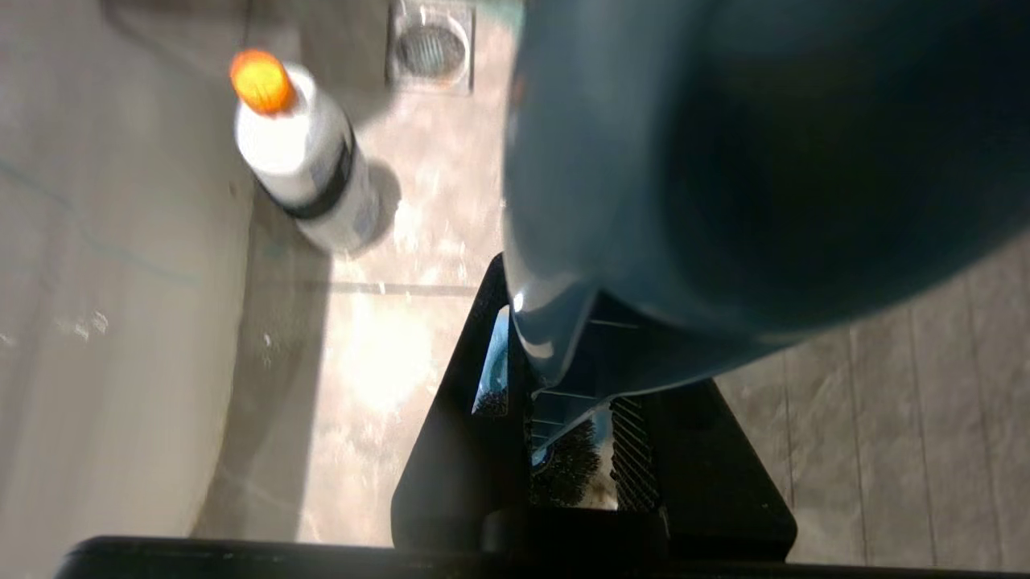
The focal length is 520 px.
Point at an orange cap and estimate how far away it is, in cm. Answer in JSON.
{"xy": [259, 77], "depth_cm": 29.9}
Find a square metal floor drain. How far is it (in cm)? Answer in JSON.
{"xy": [430, 45], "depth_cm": 60.6}
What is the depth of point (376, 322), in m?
0.557
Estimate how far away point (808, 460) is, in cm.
56.8
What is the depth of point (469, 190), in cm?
59.9
